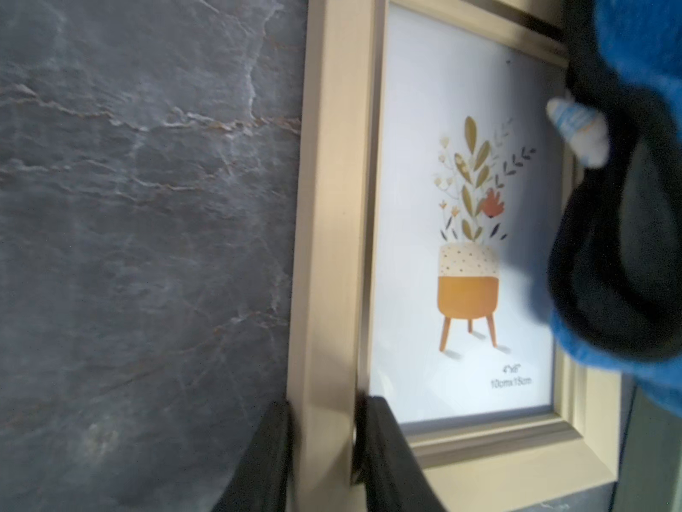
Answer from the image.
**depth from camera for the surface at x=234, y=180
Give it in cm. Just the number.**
9.2

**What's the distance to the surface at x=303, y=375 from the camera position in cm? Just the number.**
8.4

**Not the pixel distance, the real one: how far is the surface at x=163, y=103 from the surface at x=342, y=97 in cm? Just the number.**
5.6

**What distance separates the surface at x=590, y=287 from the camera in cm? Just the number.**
11.0

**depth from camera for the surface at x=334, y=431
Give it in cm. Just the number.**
8.4

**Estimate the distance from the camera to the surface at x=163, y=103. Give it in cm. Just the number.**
8.4

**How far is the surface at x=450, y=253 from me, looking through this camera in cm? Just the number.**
12.0

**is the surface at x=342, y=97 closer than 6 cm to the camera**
No

